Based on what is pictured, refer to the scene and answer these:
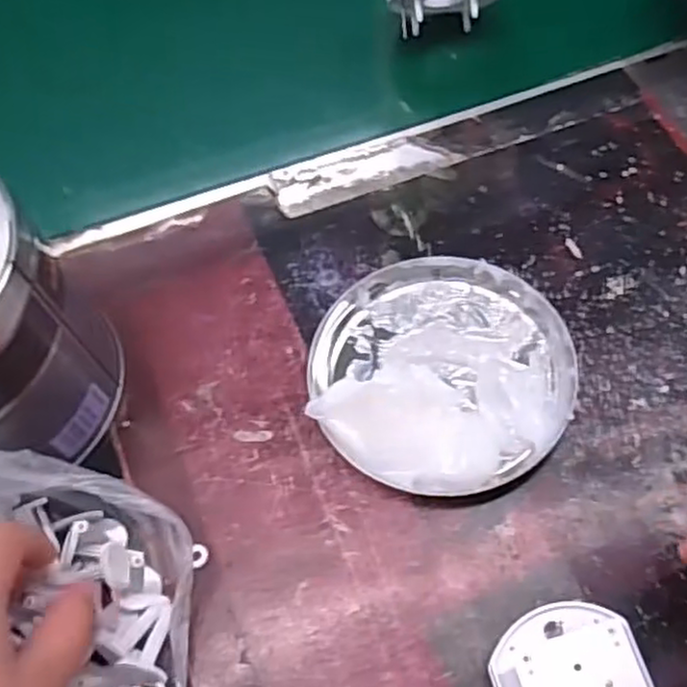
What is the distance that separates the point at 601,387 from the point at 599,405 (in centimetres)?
1.0

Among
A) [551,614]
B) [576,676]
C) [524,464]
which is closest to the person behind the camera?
[576,676]

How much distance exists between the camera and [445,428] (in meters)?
0.315

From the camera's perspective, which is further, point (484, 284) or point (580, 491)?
point (484, 284)

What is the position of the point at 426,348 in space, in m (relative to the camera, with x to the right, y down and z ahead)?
(0.045, 0.005, 0.355)

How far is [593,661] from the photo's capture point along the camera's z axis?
0.232 metres

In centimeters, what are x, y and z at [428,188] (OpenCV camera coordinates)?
(5.2, -8.6, 41.4)

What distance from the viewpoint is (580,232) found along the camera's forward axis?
1.270ft

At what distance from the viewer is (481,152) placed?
0.423m

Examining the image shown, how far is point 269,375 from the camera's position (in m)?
0.360

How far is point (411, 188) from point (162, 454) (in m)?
0.204

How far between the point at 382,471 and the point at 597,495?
101 millimetres

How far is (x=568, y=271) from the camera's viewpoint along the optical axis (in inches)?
14.79

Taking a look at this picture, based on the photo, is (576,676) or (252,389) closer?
(576,676)

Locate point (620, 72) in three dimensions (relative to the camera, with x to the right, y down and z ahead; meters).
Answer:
(0.179, -0.168, 0.450)

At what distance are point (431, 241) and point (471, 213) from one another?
3.1 cm

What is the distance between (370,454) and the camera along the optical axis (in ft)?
1.040

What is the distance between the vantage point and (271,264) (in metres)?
0.396

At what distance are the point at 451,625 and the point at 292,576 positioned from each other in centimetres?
7.4

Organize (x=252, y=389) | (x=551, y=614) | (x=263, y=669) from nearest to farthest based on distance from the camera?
(x=551, y=614)
(x=263, y=669)
(x=252, y=389)

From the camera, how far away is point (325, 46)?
0.866m

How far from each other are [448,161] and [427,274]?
85 mm

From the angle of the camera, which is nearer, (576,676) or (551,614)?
(576,676)
